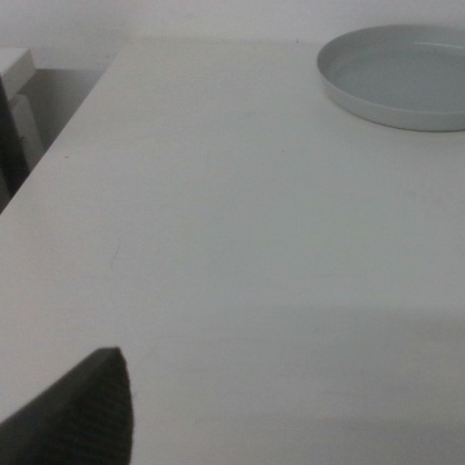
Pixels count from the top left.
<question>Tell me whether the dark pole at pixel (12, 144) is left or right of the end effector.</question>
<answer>The dark pole at pixel (12, 144)? left.</answer>
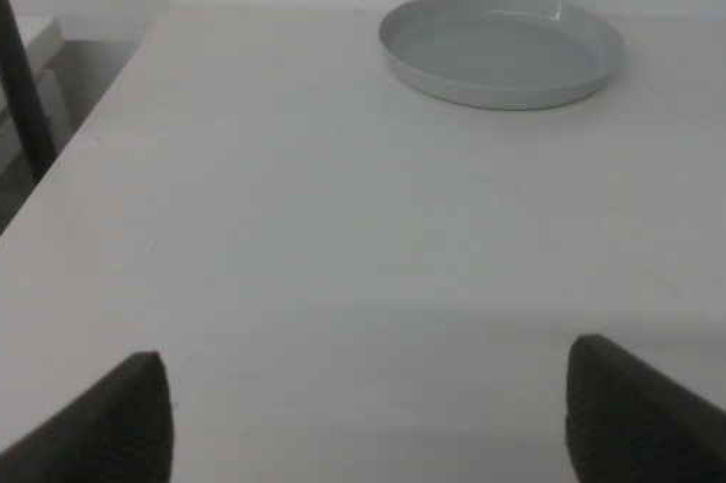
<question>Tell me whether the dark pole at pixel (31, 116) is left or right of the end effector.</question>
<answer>The dark pole at pixel (31, 116)? left.</answer>
